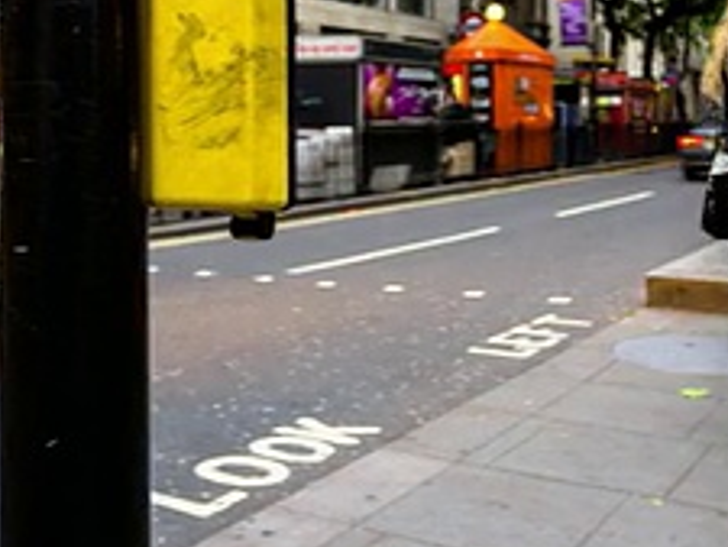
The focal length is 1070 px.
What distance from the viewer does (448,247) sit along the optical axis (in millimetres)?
11342

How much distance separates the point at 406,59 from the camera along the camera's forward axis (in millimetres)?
20235

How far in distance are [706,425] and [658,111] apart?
128 ft

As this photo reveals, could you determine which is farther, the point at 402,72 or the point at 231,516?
the point at 402,72

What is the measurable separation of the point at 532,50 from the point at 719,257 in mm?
17565

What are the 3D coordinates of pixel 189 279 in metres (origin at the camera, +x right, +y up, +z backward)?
(-1.46, -0.04, -9.20)

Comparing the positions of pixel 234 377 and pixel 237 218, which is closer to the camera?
pixel 237 218

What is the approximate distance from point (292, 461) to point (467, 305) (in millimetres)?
3700

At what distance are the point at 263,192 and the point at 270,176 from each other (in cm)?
3

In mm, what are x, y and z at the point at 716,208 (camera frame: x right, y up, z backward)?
(1392, 257, -4158)

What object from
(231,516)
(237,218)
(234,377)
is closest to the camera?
(237,218)

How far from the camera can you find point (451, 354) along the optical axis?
250 inches

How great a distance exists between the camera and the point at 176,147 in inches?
63.2

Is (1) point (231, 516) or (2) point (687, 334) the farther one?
(2) point (687, 334)

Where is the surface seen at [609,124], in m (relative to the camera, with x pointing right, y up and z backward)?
(7.19, 4.36, -30.75)

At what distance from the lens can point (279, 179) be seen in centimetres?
165

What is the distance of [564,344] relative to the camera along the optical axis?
6.53 m

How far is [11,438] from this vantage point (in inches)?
63.1

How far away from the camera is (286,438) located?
4.71 metres

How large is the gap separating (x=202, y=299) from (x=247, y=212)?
6631mm

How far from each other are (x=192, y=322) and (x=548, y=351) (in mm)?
2433

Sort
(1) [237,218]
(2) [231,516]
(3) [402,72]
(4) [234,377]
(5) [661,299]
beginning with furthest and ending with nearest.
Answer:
(3) [402,72] > (5) [661,299] > (4) [234,377] > (2) [231,516] > (1) [237,218]

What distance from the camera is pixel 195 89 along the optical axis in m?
1.59
